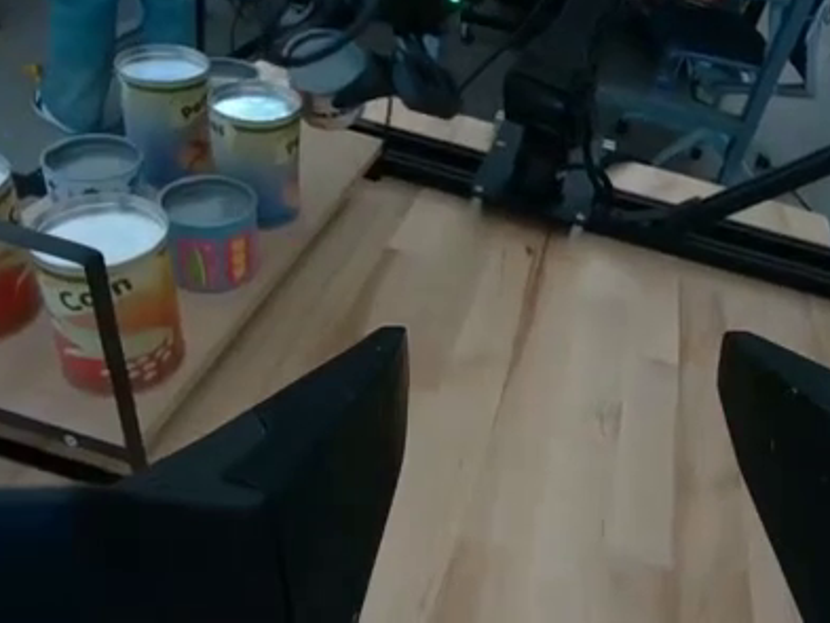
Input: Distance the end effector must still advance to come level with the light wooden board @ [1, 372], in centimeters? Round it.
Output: around 25 cm
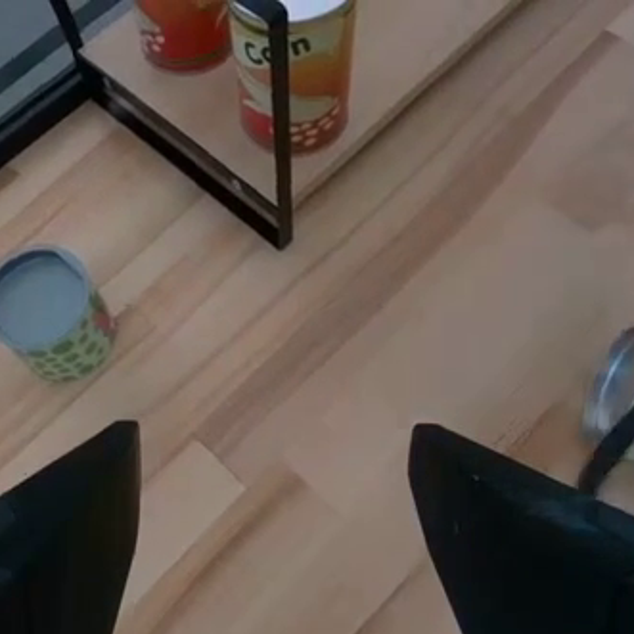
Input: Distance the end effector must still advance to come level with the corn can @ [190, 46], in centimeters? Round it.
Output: around 35 cm
